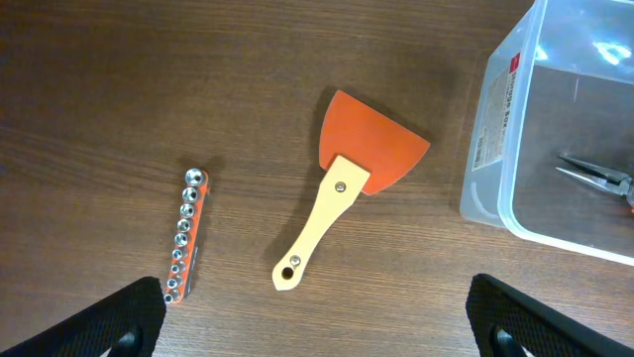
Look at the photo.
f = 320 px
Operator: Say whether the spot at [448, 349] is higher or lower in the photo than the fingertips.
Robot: Lower
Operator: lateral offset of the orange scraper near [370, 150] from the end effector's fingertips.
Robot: Right: 49 mm
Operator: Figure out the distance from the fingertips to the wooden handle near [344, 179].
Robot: 194 mm
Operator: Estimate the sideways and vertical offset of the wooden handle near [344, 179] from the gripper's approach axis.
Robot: Right: 24 mm, down: 54 mm
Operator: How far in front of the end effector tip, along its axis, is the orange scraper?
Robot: 201 mm
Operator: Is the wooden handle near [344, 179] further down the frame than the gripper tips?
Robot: No
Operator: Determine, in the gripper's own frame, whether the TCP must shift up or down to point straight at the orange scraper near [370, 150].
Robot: Down
